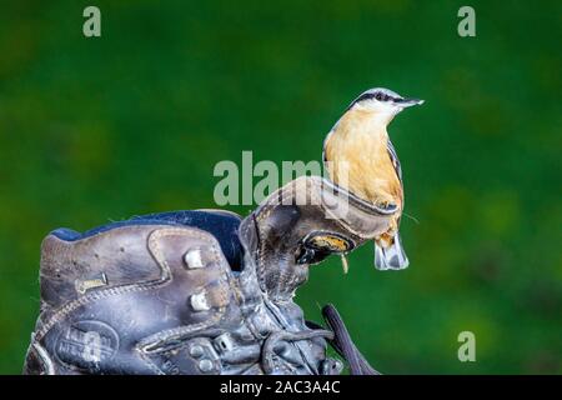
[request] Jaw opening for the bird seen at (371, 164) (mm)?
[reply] I'd say 54 millimetres.
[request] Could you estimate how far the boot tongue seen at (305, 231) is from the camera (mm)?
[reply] Maybe 1375 millimetres.
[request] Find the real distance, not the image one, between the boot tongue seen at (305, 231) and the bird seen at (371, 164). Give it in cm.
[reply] Approximately 16.9 centimetres.
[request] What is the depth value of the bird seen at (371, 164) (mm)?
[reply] Roughly 1530 millimetres.
